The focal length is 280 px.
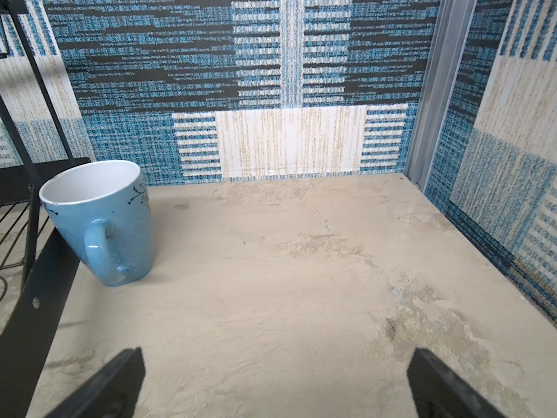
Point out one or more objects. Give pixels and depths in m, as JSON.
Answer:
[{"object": "blue mug", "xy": [99, 223], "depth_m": 0.231}]

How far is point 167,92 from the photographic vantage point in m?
0.438

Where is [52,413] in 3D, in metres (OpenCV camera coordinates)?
(-0.055, 0.046, 0.066)

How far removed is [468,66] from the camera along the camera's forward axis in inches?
15.64

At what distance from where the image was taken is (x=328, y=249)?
1.098 feet

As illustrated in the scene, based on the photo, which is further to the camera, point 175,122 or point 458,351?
point 175,122

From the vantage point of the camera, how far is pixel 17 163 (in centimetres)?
46.8

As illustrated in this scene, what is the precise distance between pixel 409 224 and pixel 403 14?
29.0cm

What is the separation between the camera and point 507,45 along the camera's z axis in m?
0.335

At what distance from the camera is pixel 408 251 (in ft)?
1.088

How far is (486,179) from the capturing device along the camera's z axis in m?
0.376

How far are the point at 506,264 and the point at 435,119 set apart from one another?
0.229 meters

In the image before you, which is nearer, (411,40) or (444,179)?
(411,40)

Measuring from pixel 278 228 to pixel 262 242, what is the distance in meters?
0.035

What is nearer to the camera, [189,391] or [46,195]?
[189,391]

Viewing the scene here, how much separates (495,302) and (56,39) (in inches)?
24.59

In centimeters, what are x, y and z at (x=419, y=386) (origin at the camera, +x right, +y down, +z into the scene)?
(4.7, 5.5, 9.2)

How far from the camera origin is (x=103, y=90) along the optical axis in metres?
0.429
